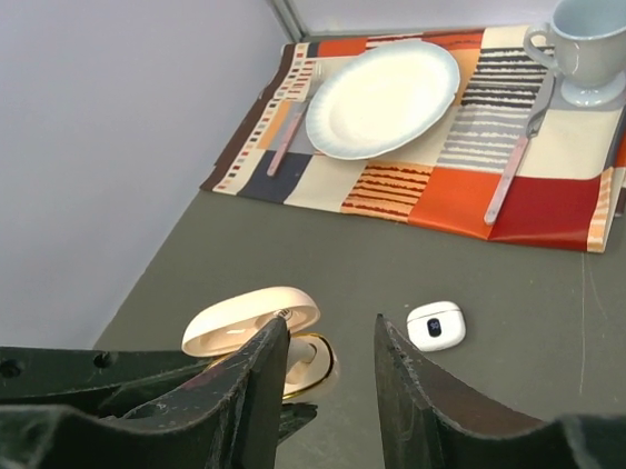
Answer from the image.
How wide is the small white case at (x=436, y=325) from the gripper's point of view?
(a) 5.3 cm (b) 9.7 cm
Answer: (a) 5.3 cm
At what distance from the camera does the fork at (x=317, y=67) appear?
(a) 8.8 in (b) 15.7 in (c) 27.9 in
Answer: (c) 27.9 in
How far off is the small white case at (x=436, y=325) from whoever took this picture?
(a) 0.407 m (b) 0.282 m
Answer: (a) 0.407 m
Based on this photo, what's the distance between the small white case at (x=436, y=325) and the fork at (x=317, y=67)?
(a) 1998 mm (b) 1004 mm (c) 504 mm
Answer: (c) 504 mm
